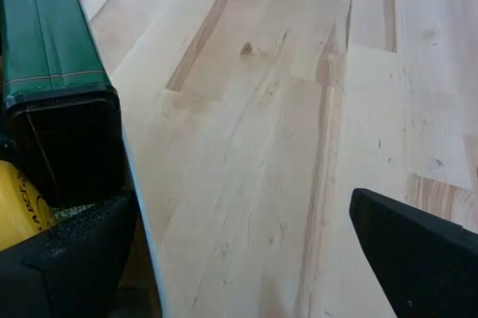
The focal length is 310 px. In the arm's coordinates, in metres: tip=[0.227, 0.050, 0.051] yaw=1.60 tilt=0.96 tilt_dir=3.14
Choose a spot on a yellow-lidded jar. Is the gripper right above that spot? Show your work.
Yellow-lidded jar: pixel (6, 216)
Where the gripper would land: (230, 256)
Error right in the picture ≈ -0.062 m
Error up in the picture ≈ -0.018 m (measured in the arm's xy plane; from this camera angle, the point appears above the landing spot)
Picture right, in the arm's axes = (cos(yaw), sin(yaw)) = (cos(1.60), sin(1.60)) = (-0.029, 1.000)
Picture up, in the arm's axes = (-sin(yaw), cos(yaw)) = (-1.000, -0.029)
Move = error right × picture right + error up × picture up = -0.062 × (-0.029, 1.000) + (-0.018) × (-1.000, -0.029) = (0.020, -0.061) m
Target = tip + move = (0.227, 0.050) + (0.020, -0.061) = (0.247, -0.011) m
Distance to move = √(0.020² + (-0.061)²) = 0.064 m
Lined up (within 0.02 m)? 0.064 ≥ 0.02, so no
